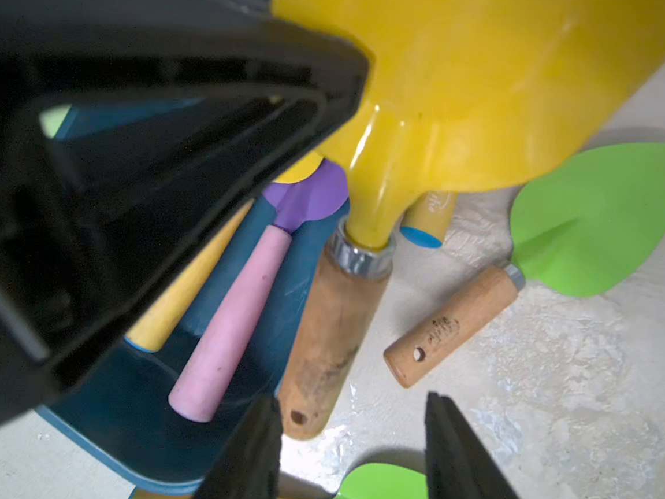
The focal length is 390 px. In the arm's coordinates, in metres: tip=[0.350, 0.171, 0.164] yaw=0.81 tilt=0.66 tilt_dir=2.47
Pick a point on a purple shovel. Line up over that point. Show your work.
Purple shovel: pixel (306, 200)
Spot straight below the gripper: (369, 337)
Offset right in the picture: about -0.039 m
Offset up in the picture: about 0.079 m
Picture right, in the arm's axes = (cos(yaw), sin(yaw)) = (cos(0.81), sin(0.81)) = (0.689, 0.724)
Picture up, in the arm's axes = (-sin(yaw), cos(yaw)) = (-0.724, 0.689)
Move = offset right * picture right + offset up * picture up = -0.039 * (0.689, 0.724) + 0.079 * (-0.724, 0.689) = (-0.084, 0.026) m
Target = tip + move = (0.350, 0.171) + (-0.084, 0.026) = (0.266, 0.197) m
Distance to move = sqrt((-0.084)^2 + 0.026^2) = 0.088 m
Already lined up (within 0.02 m)? 0.088 >= 0.02, so no
